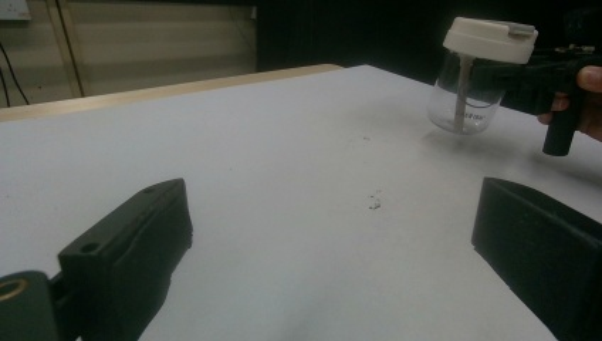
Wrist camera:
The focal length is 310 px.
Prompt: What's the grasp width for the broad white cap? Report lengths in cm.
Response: That'd be about 3.4cm.

